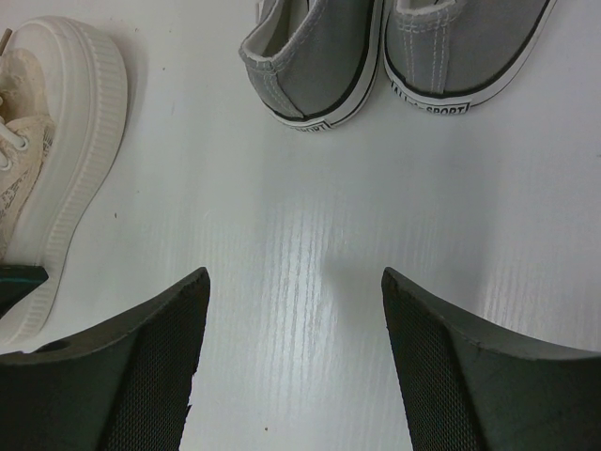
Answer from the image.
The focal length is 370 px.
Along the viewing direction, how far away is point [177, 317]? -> It's about 10.9 cm away.
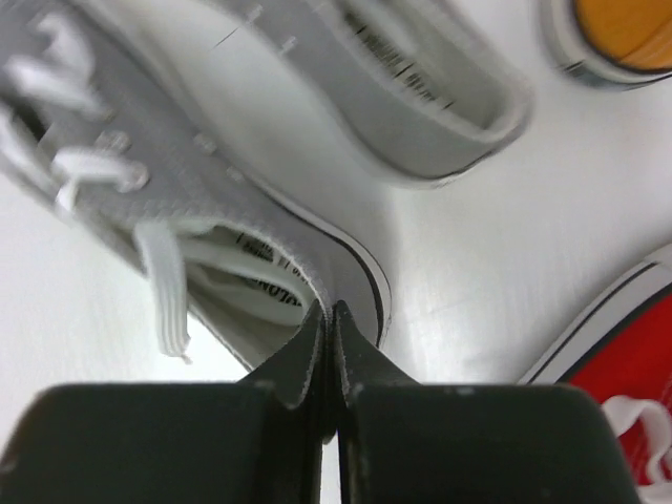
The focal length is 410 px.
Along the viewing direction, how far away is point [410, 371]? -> It's about 19.8 cm away.
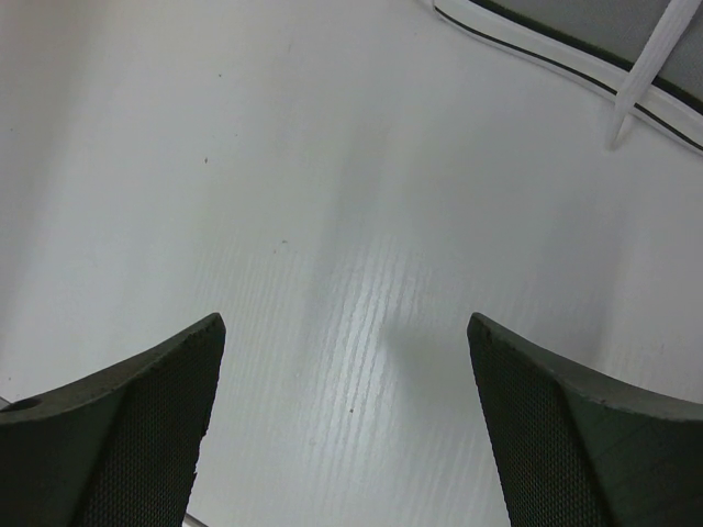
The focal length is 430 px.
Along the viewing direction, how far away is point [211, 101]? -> It's about 27.7 cm away.
